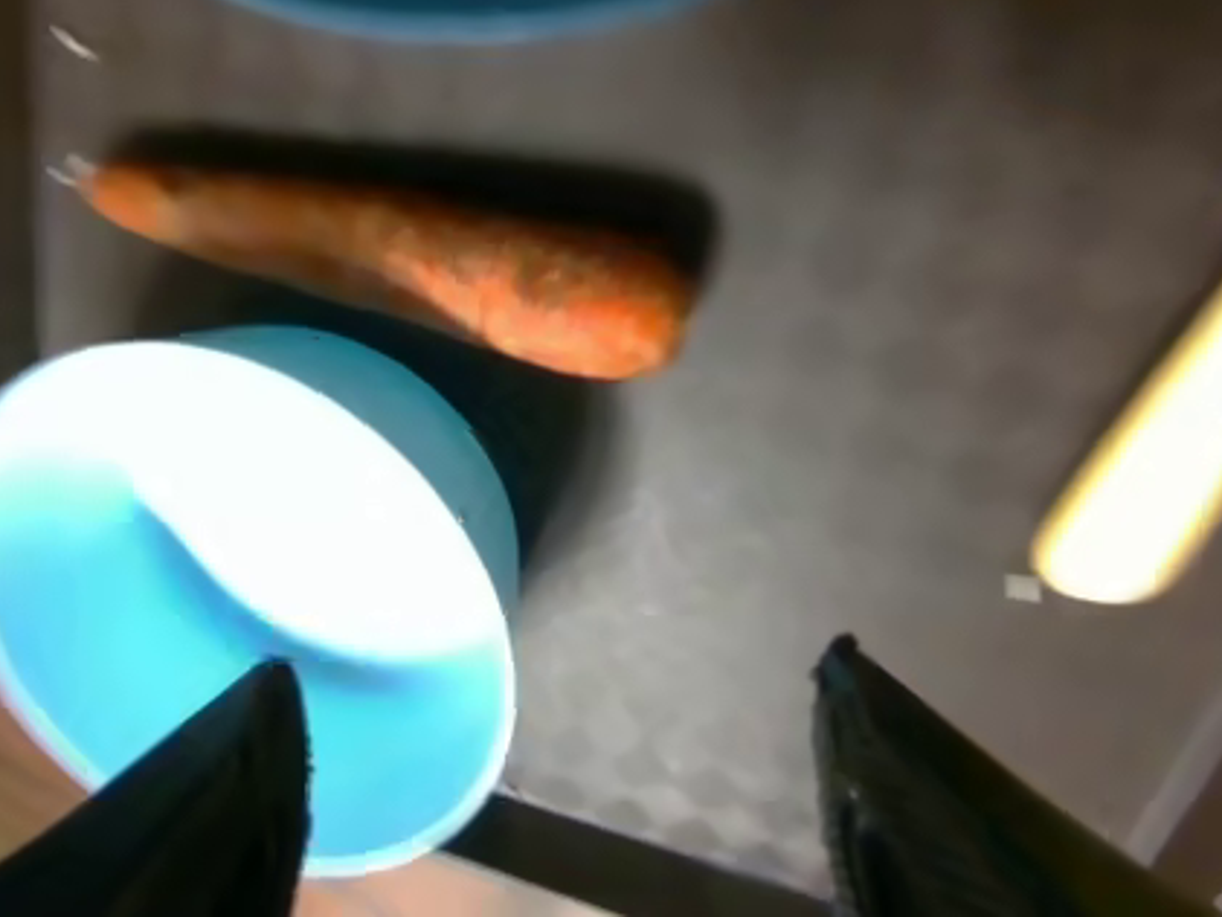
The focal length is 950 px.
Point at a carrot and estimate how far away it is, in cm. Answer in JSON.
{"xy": [561, 294], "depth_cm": 16.2}
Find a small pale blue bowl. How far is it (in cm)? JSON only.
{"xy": [224, 497], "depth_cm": 22.5}
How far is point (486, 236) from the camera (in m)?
0.167
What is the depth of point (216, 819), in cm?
6.9
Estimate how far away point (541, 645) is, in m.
0.223
